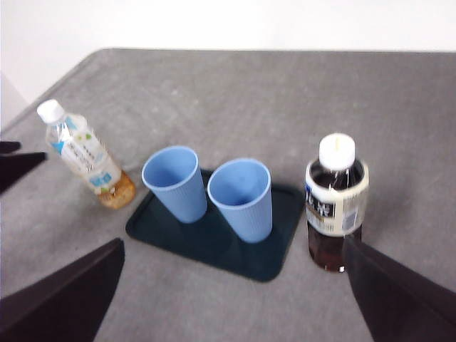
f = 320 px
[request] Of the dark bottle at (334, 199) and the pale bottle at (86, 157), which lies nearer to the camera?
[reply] dark bottle
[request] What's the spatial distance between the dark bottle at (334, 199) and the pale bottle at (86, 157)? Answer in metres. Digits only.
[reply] 0.359
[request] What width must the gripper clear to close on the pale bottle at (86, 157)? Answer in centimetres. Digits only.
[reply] 5.8
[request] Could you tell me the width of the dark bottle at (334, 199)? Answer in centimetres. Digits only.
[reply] 5.9
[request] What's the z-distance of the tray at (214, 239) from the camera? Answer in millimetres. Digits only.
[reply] 483
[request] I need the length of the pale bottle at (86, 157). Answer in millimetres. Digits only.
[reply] 206
